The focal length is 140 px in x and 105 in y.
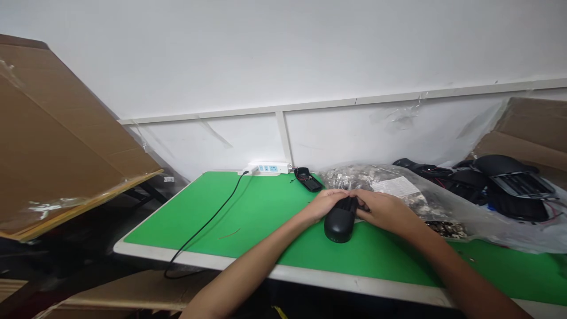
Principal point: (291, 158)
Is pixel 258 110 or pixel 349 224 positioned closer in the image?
pixel 349 224

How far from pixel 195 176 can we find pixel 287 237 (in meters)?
0.739

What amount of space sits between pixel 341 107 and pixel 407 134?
0.831 ft

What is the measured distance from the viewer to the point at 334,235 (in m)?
0.292

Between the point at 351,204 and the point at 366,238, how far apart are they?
0.101 metres

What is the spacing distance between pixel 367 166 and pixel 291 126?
0.305m

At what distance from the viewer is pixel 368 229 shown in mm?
338

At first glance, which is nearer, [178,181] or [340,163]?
[340,163]

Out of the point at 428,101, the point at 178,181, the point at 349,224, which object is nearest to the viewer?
the point at 349,224

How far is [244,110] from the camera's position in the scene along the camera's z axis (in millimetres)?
448

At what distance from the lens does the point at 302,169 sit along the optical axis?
1.759ft

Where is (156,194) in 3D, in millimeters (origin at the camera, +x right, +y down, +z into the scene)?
(-875, 309, 902)

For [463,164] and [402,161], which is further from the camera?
[402,161]

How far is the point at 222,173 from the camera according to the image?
636 mm

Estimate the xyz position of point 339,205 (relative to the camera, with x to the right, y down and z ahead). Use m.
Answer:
(0.118, 0.151, 0.341)

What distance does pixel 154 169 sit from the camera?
0.690 m

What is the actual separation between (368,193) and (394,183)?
0.134 metres

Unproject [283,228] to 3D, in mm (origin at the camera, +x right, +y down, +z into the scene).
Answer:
(-17, 197, 297)

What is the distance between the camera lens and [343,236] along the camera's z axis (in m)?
0.287

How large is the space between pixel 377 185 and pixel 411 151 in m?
0.255

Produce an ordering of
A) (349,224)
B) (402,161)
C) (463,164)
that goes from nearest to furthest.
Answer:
(349,224) → (463,164) → (402,161)

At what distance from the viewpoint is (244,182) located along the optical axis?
1.854 ft

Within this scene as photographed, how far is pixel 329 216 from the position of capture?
318 millimetres
